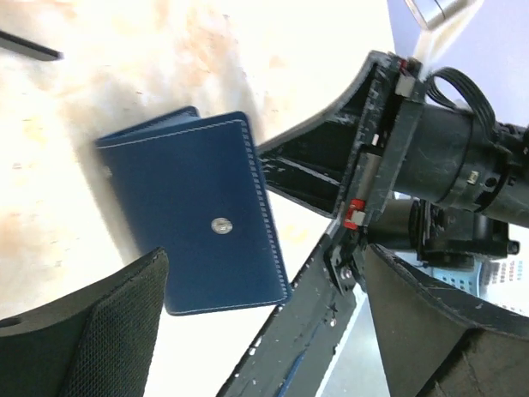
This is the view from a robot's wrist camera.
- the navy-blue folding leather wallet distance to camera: 176 millimetres.
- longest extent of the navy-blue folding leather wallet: 119 millimetres.
